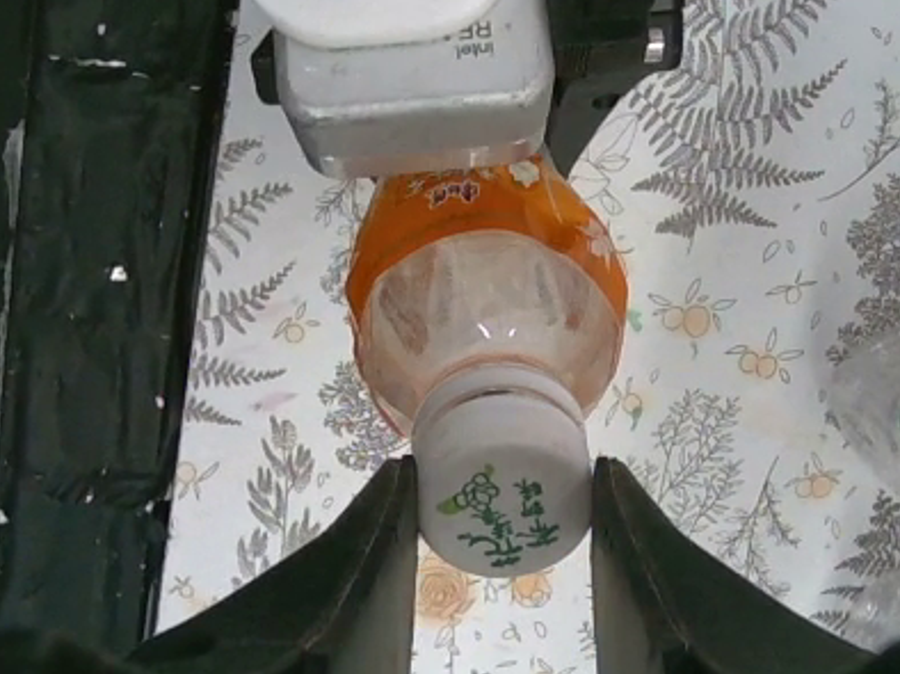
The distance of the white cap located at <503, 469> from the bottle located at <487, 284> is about 4.2 centimetres.
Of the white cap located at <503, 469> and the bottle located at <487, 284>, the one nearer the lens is the white cap.
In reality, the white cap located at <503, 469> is 2.8 centimetres wide.
